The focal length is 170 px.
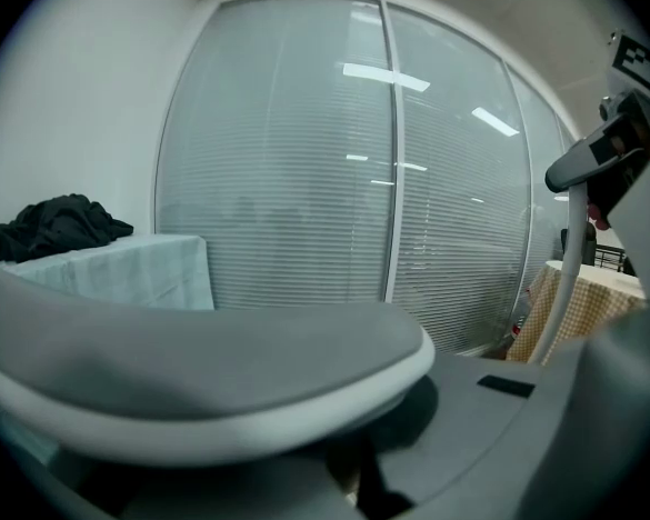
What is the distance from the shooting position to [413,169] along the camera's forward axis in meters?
0.592

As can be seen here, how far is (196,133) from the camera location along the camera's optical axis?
1.665 ft

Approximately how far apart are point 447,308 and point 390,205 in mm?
622

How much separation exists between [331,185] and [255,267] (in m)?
0.447

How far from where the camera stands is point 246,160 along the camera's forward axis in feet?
1.833

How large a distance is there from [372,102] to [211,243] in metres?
0.910

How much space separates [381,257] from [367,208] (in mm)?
211

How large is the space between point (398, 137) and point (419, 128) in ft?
0.424

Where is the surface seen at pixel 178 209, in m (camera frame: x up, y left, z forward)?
(0.210, 0.642, 0.578)

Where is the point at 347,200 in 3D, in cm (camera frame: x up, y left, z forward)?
(23.0, -8.6, 61.9)

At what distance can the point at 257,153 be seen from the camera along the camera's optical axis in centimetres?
55.6

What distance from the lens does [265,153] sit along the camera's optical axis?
558 millimetres

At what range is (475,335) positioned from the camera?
83.0 centimetres

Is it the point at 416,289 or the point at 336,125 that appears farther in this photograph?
the point at 416,289

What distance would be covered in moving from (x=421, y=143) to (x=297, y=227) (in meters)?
0.648

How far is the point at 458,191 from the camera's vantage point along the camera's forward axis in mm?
622

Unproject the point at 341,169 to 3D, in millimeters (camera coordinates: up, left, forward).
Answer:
(349, -64, 590)

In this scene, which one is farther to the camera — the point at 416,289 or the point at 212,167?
the point at 416,289

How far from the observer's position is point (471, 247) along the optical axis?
688 millimetres

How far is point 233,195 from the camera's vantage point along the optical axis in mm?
586
